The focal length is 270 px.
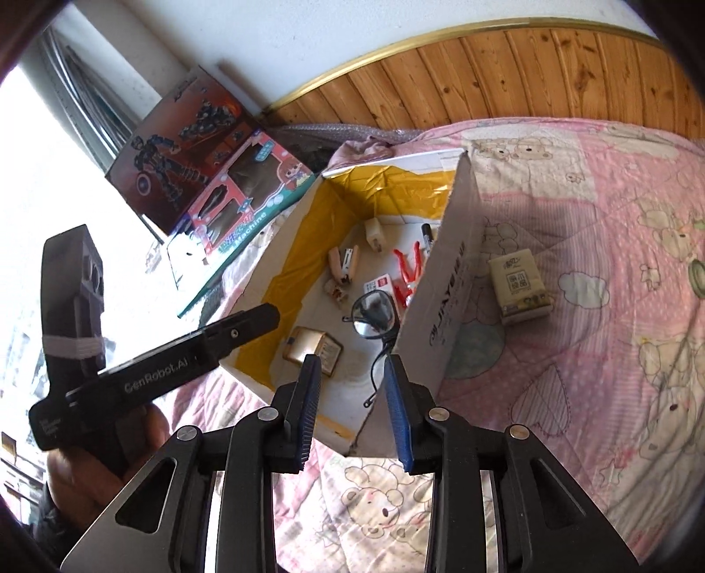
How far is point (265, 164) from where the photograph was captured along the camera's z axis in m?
0.605

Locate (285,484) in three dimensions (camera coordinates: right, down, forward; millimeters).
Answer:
(-77, 234, 264)

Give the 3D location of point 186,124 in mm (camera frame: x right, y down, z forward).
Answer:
(-471, -484, 571)

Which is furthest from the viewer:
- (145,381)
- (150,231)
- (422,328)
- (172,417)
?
(150,231)

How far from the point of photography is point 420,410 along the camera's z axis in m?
0.082

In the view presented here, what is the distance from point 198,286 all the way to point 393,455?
1.896 feet

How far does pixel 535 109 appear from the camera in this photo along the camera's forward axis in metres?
0.351

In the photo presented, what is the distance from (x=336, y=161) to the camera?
0.546 m

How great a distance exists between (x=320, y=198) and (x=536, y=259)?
312 millimetres

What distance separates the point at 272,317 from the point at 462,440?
14.2cm

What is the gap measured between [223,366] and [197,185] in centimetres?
65.7

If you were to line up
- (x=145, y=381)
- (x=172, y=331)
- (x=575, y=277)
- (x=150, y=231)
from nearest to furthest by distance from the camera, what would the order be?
1. (x=145, y=381)
2. (x=575, y=277)
3. (x=172, y=331)
4. (x=150, y=231)

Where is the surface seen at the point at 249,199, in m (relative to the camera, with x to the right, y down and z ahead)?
(-0.242, -0.227, 0.605)

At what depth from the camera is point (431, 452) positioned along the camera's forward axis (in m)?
0.067

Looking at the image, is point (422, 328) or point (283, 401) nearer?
point (283, 401)

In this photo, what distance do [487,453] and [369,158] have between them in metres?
0.590

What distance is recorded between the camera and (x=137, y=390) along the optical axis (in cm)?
8.4

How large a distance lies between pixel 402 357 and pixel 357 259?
9.87 inches

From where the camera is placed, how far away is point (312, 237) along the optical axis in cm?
39.6

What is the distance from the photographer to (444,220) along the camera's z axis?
204 millimetres

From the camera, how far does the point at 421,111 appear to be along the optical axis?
1.629 feet

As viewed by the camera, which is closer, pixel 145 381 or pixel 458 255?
pixel 145 381
